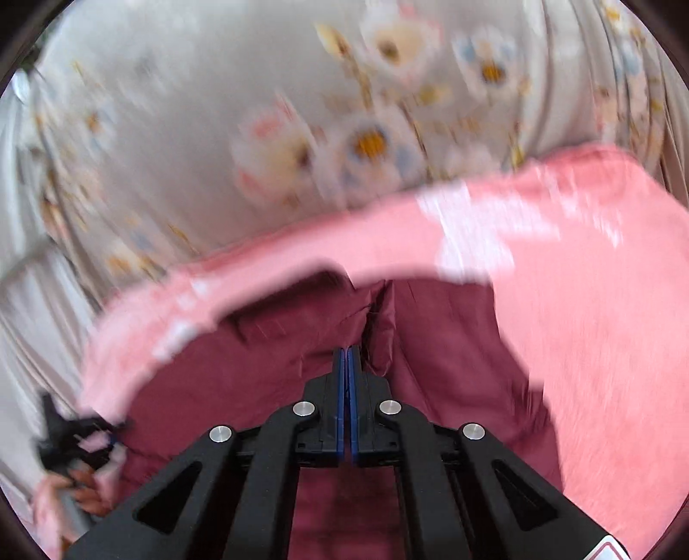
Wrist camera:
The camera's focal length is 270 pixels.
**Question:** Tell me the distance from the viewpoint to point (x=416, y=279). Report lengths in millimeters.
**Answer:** 273 mm

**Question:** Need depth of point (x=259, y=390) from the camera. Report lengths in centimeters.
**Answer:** 26.6 cm

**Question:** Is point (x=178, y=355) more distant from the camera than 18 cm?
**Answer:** yep

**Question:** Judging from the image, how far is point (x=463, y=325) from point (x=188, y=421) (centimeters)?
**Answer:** 32.0 cm

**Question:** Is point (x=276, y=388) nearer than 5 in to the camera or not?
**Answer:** nope

